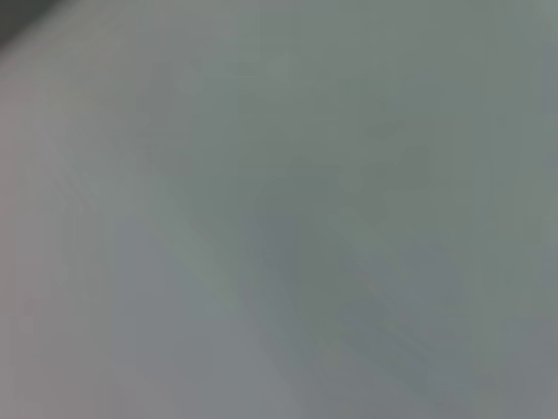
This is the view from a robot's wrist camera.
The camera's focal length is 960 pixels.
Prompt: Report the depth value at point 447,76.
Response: 19cm

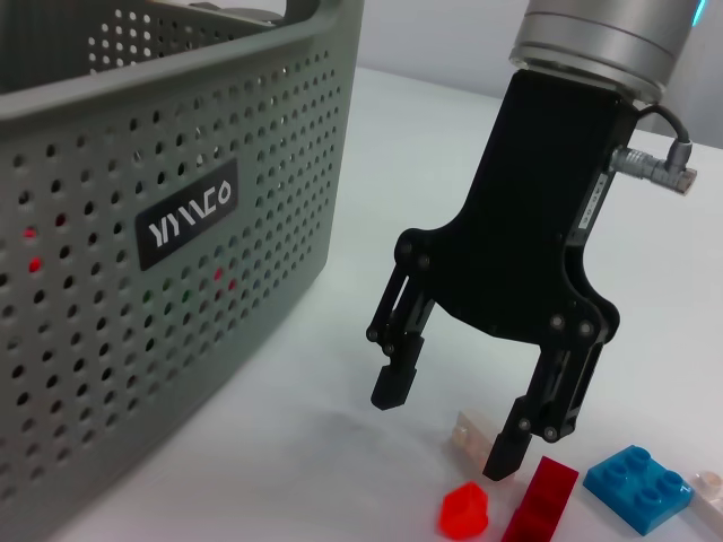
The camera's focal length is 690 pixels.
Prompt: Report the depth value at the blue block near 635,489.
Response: 29cm

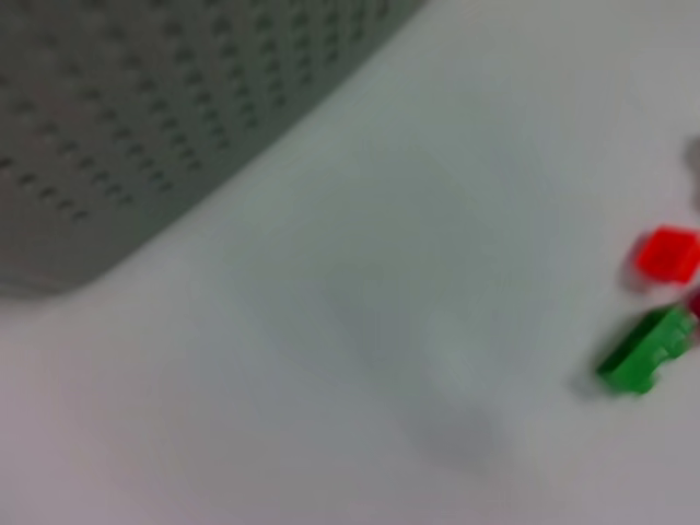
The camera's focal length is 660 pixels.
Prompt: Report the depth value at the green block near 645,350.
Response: 22cm

